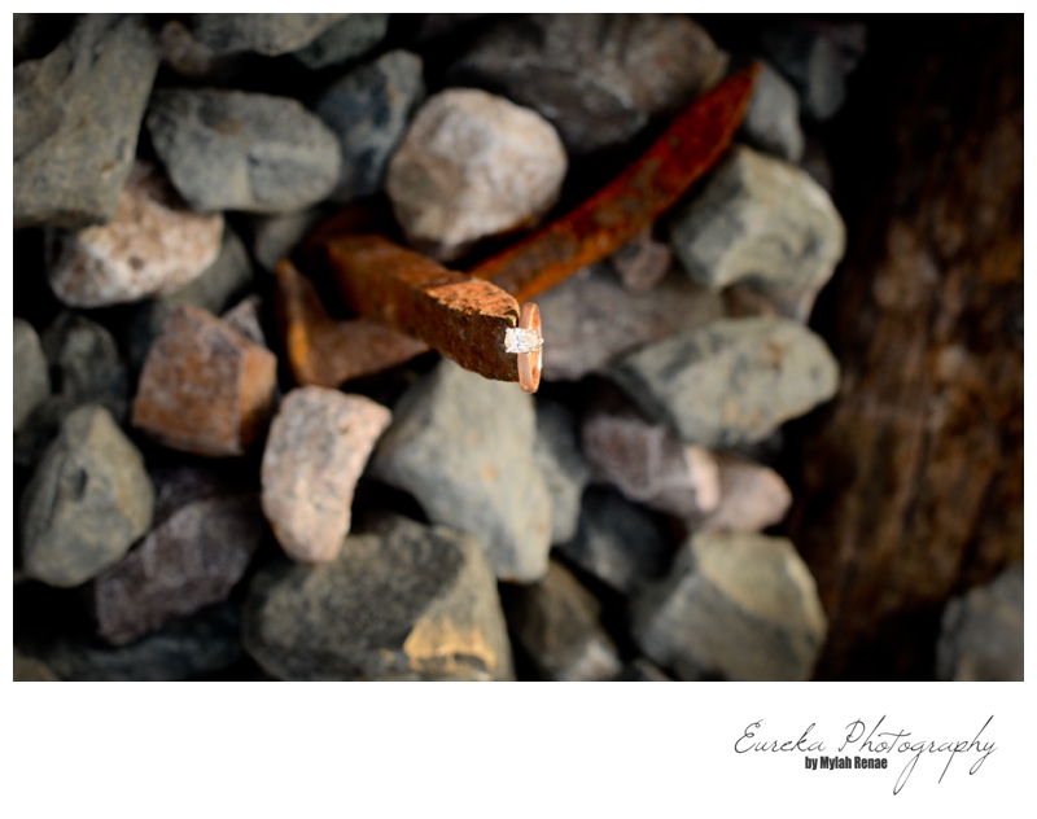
Q1. Next: overall length of the gravel rock at (595, 70). (in meters)
A1. 0.083 m.

Q2. Along its longest axis, how long is the pink-toned stone at (180, 556) (meters)?
A2. My estimate is 0.059 m.

Q3. What's the depth to the tan rock at (136, 248) (meters)?
A3. That's 0.291 m.

